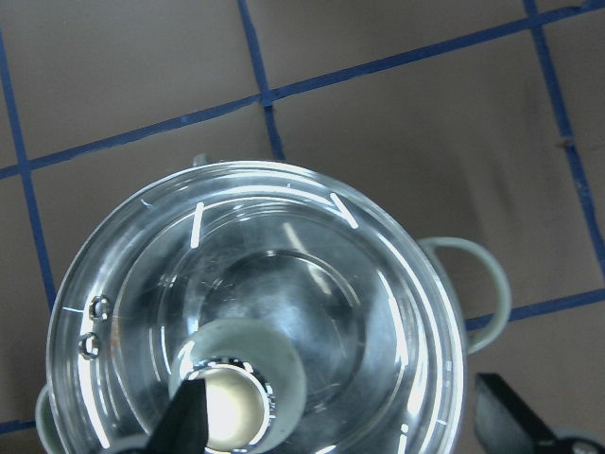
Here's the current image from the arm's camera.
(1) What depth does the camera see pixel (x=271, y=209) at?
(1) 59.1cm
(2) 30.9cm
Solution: 2
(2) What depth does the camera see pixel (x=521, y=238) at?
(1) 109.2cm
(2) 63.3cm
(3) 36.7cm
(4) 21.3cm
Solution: 3
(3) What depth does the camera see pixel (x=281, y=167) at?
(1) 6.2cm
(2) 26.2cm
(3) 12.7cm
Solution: 2
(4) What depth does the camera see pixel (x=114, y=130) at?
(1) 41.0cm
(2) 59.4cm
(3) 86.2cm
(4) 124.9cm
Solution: 1
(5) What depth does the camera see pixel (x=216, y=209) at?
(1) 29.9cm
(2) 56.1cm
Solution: 1
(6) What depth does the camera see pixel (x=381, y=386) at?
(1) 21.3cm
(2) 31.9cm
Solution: 2
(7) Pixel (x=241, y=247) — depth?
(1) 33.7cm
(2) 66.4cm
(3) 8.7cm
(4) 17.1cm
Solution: 1
